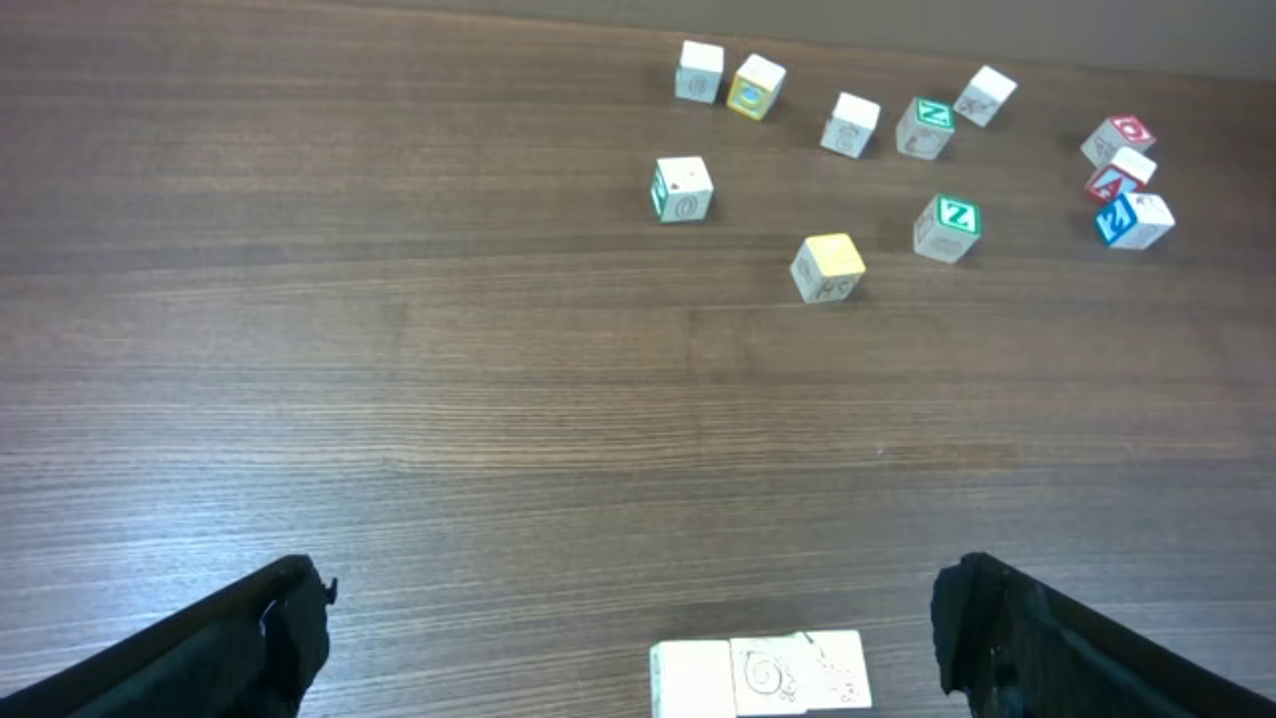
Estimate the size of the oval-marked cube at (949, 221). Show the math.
Physical size ~ 4.3 cm
Opposite edges: (937, 260), (958, 197)
Size in pixels = sqrt((958 - 937)**2 + (260 - 197)**2) = 66 px
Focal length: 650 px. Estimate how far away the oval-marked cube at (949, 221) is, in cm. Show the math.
Distance from the camera = focal length * physical size / size in pixels = 650 * 4.3 / 66 = 42.3 cm
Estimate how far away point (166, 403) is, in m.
0.320
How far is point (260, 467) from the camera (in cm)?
31.2
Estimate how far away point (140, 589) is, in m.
0.279
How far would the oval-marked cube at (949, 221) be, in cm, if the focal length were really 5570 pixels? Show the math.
Distance from the camera = focal length * physical size / size in pixels = 5570 * 4.3 / 66 = 362.9 cm
